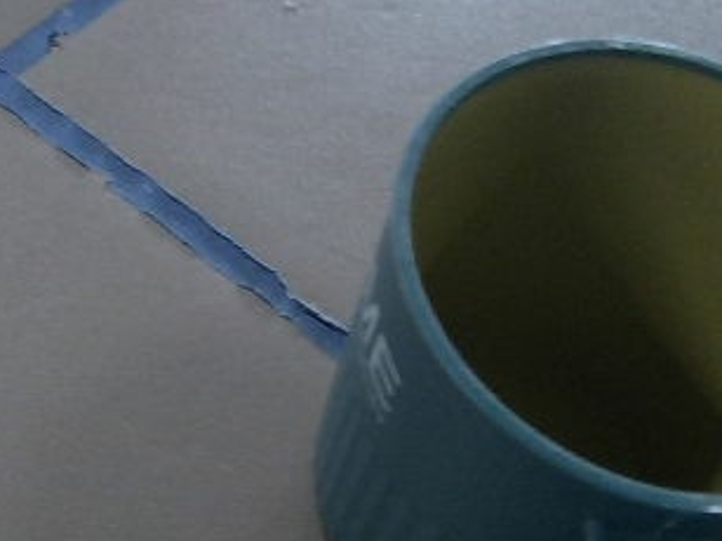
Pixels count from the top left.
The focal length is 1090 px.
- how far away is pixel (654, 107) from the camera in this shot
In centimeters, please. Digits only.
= 19.6
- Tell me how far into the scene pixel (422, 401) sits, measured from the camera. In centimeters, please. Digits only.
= 16.3
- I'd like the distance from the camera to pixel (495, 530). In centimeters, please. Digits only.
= 17.0
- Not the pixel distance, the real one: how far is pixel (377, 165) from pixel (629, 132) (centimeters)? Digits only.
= 9.9
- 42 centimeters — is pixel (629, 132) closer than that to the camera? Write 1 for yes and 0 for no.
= 1
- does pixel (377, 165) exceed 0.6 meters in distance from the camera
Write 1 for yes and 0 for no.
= 0
